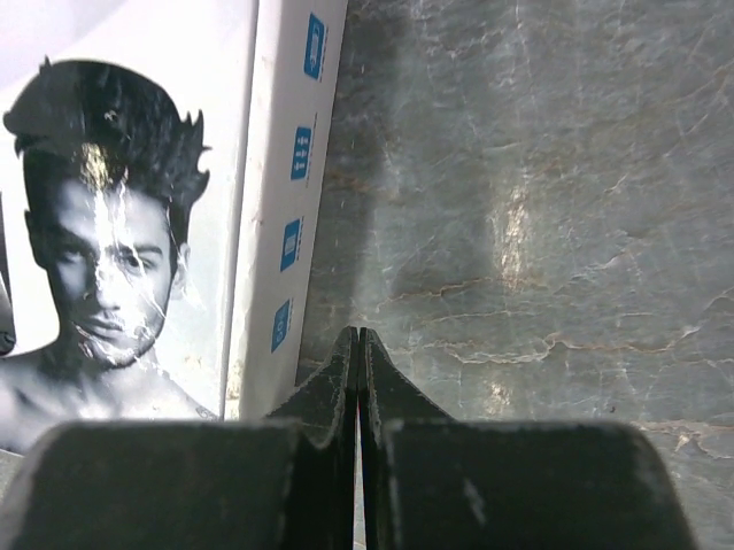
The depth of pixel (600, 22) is 0.14 m.
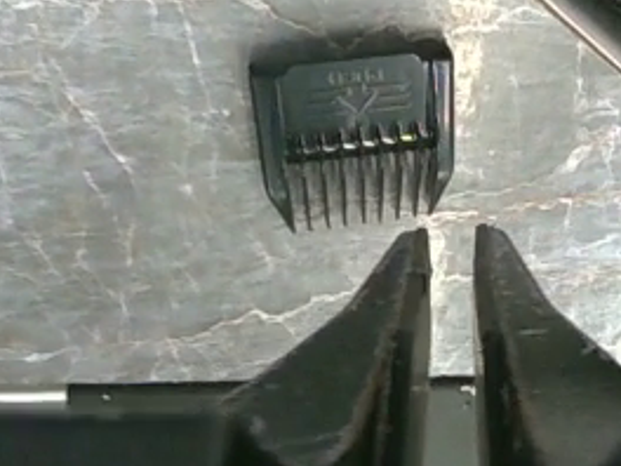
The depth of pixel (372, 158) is 0.23 m.
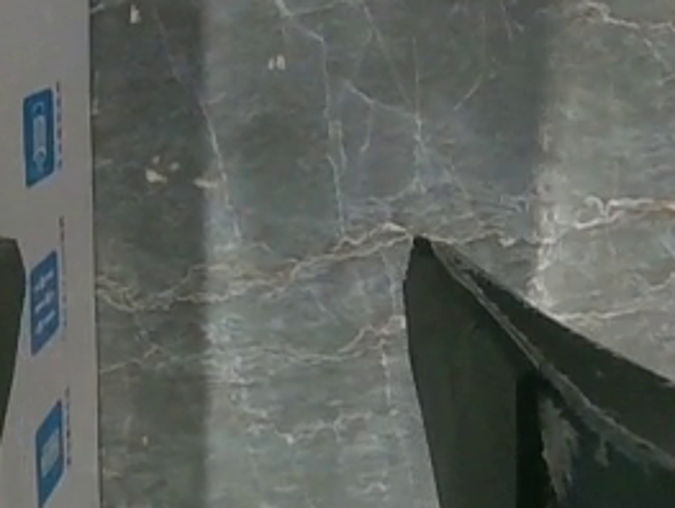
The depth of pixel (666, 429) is 0.09 m.
